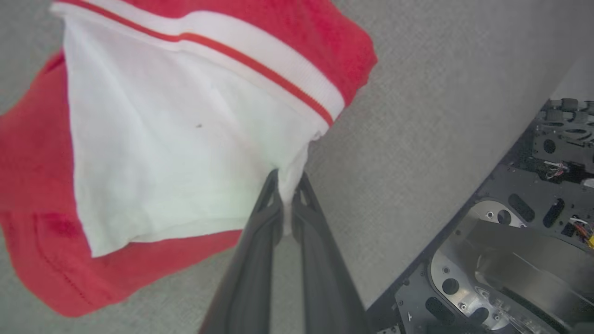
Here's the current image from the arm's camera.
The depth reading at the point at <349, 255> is 151 mm.
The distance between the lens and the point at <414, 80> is 152 mm.
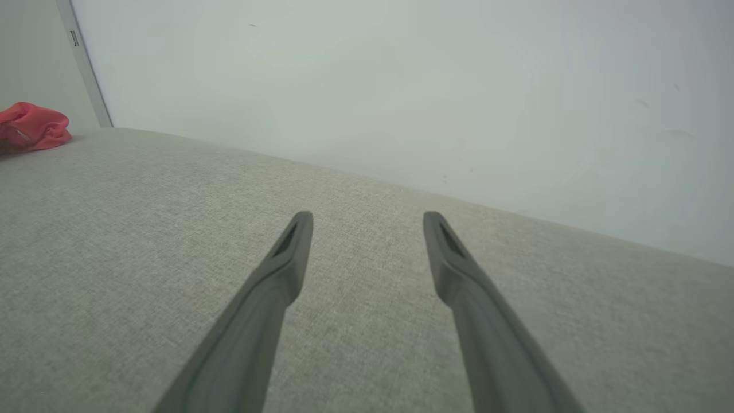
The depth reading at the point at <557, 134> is 376 mm.
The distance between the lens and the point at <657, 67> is 303 mm.
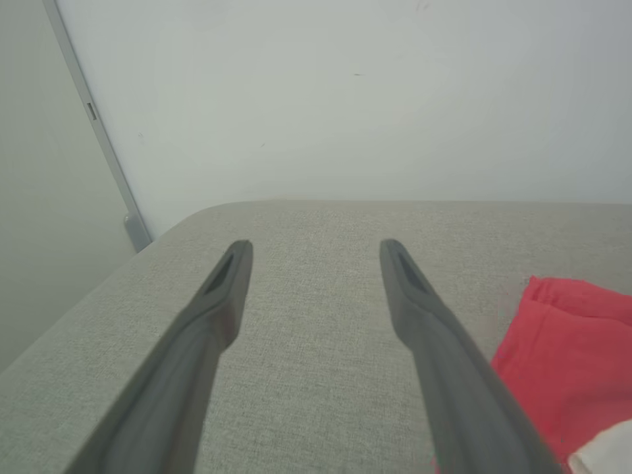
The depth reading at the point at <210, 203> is 809 mm.
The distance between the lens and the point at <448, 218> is 397 mm.
